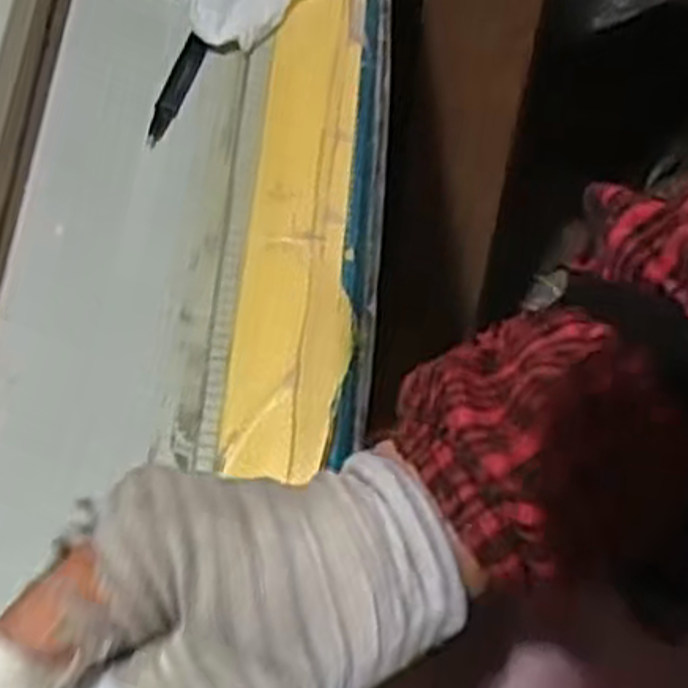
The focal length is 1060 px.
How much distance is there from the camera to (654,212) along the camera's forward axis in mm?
321

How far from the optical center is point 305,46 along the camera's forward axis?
471 mm

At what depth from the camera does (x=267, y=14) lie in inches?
18.55

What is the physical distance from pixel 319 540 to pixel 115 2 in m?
0.309

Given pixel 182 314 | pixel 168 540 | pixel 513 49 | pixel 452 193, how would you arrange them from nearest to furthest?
pixel 168 540
pixel 182 314
pixel 513 49
pixel 452 193

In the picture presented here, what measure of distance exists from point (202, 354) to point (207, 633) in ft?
0.519

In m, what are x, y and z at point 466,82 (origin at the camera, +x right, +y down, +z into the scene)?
(0.089, -0.190, 0.763)

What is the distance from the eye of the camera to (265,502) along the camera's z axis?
295mm

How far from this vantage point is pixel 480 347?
32.3cm

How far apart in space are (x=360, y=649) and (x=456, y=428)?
6.4cm

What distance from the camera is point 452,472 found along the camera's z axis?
0.980 feet

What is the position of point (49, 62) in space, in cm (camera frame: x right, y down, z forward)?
(-13.5, -12.9, 46.9)

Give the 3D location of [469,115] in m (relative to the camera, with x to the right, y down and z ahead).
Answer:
(0.094, -0.172, 0.790)

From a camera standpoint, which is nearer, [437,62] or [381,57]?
[381,57]

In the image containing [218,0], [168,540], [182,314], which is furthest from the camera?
[218,0]

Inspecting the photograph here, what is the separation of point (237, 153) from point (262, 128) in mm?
18

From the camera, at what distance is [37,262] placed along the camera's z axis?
0.439 metres

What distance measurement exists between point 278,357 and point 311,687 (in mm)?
151

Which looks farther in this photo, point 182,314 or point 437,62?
point 437,62

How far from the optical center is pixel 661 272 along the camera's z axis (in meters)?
0.312

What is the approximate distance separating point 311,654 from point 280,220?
20.0 centimetres

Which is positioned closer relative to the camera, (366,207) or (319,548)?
(319,548)

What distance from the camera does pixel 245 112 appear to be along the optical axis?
0.459 meters
